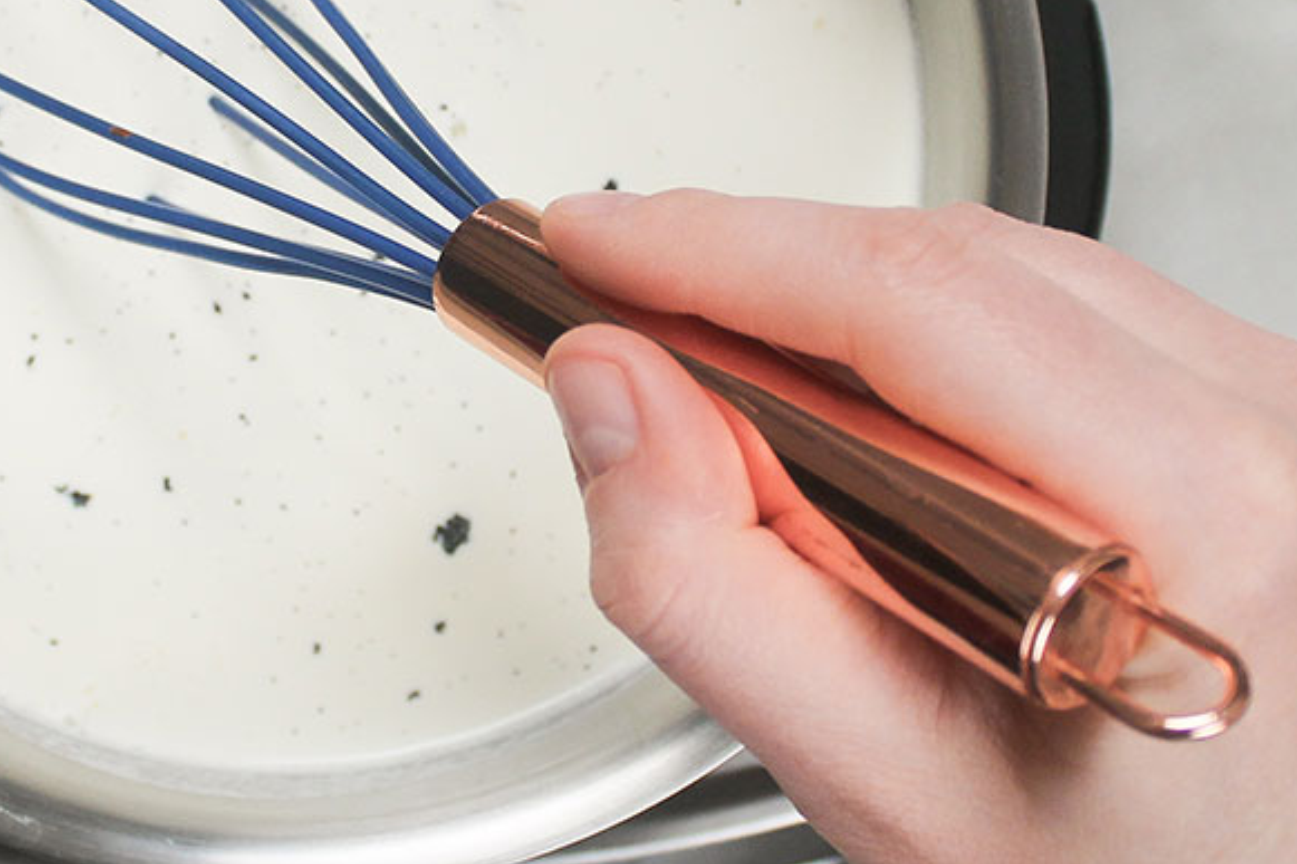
A straight line from the whisk wire at pixel <112, 135> to the copper whisk handle at pixel <882, 505> would be 15.7 cm long.
The camera depth at the whisk wire at pixel <112, 135> is 41.5 cm.
In camera coordinates, point <583, 657> has a depth of 43.5 cm.
Looking at the copper whisk handle at pixel <882, 505> and point <849, 70>, the camera sits closer to the copper whisk handle at pixel <882, 505>.
The segment joining point <849, 70> and point <121, 275> has a length of 11.7 cm.
Between point <121, 275> and point <844, 711>, the one closer to the camera is point <844, 711>.
